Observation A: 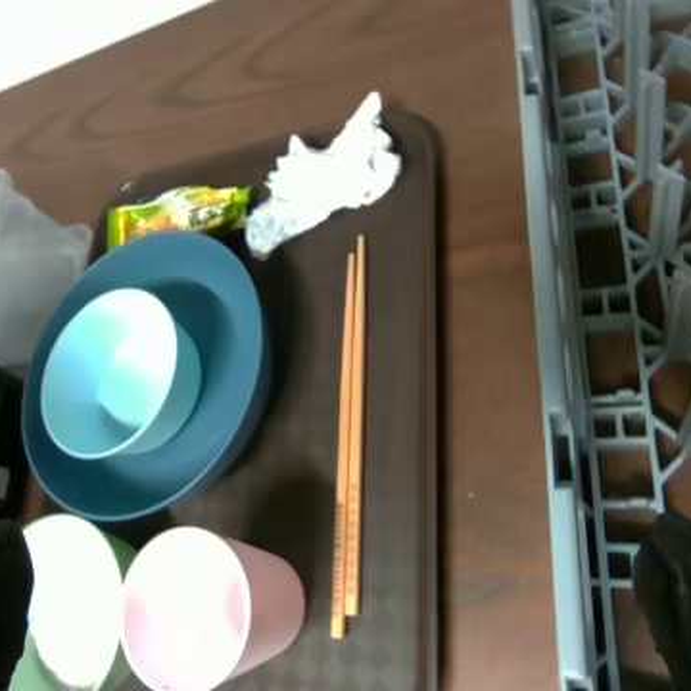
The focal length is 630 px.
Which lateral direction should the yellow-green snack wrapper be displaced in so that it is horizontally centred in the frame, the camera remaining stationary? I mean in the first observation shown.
right
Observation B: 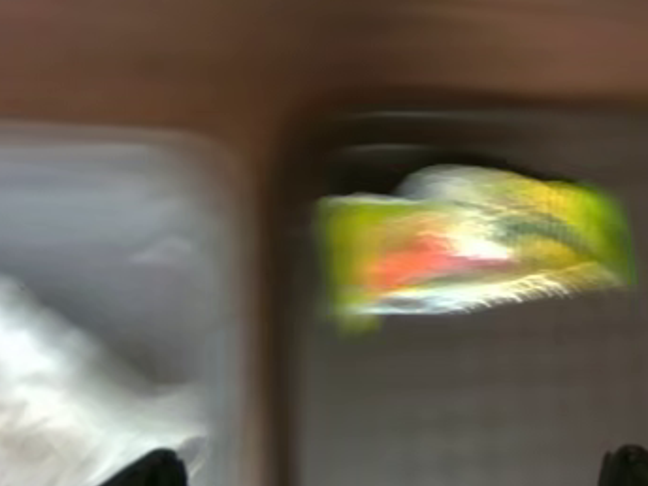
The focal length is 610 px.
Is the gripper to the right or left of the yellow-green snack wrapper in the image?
left
